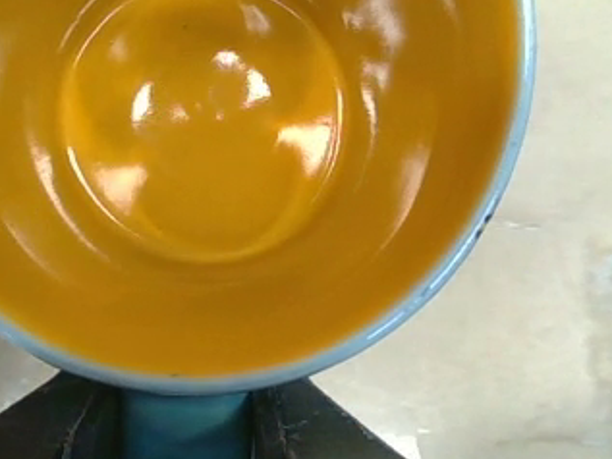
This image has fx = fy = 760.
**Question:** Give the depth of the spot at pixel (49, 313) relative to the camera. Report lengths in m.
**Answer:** 0.097

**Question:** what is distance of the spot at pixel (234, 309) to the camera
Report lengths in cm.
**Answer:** 11.5

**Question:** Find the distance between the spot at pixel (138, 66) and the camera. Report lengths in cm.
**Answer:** 13.5

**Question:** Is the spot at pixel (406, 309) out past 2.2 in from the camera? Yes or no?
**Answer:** Yes.

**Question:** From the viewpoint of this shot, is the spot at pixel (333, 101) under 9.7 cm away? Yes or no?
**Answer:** No.

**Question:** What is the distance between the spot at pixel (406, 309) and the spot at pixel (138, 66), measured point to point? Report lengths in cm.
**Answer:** 7.2

